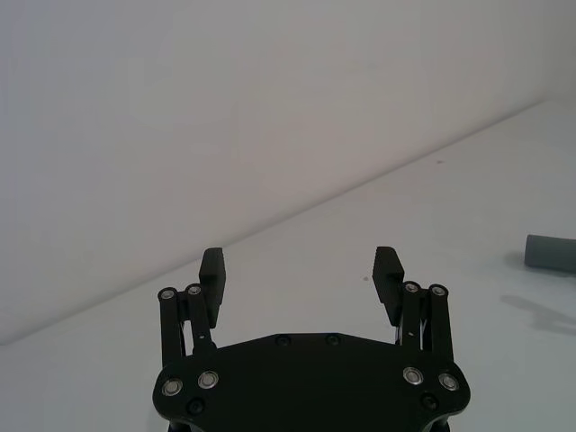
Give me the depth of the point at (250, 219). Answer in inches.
Maybe 19.6in.

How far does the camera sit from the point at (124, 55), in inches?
Estimated at 13.6in.

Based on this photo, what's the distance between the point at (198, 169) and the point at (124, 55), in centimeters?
Straight line: 14.2cm.

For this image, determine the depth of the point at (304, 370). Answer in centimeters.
The point at (304, 370) sits about 10.3cm away.

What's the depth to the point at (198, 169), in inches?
Maybe 16.9in.

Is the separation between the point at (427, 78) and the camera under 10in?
Nope.

